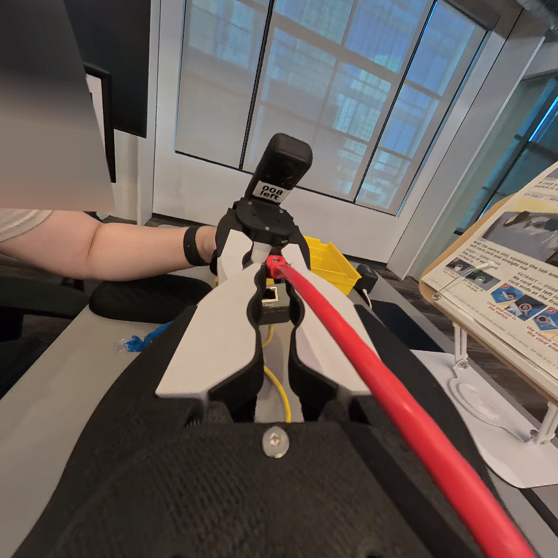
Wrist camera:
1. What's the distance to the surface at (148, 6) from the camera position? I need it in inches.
roughly 38.7 in
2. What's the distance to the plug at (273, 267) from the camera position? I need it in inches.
roughly 5.0 in
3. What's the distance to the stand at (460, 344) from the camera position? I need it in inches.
roughly 17.1 in
